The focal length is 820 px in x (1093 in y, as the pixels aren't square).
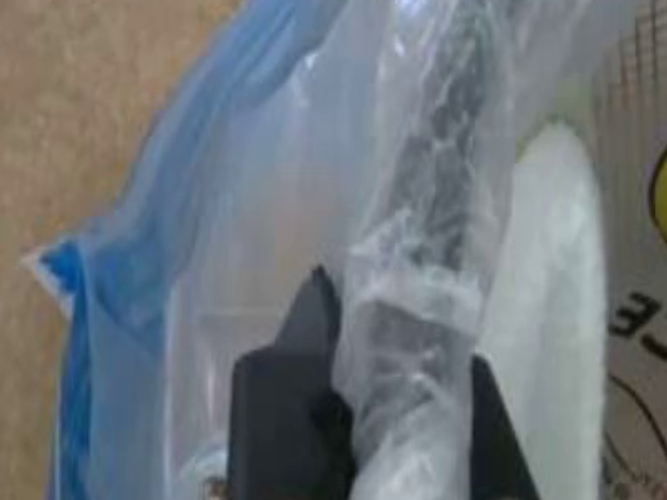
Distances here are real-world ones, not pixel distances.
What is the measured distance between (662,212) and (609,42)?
46 mm

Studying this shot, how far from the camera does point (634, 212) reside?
7.97 inches

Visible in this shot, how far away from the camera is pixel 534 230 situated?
16.4cm

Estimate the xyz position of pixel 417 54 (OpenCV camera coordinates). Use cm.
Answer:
(1.2, -2.1, 11.9)

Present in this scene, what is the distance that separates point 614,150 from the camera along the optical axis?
0.630ft

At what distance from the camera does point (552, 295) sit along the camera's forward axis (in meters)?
0.161

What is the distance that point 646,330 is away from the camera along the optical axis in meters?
0.221

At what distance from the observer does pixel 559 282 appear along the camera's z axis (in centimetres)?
16.2

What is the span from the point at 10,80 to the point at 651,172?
49.0cm

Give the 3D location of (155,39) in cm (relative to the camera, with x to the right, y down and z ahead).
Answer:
(-13.5, -11.9, 61.2)

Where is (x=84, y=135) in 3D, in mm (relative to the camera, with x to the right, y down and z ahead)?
(-174, -60, 558)

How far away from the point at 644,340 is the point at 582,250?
0.232 feet

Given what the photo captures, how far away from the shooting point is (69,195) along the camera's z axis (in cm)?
53.1

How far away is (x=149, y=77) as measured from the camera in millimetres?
592

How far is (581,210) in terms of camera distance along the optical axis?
0.548 ft
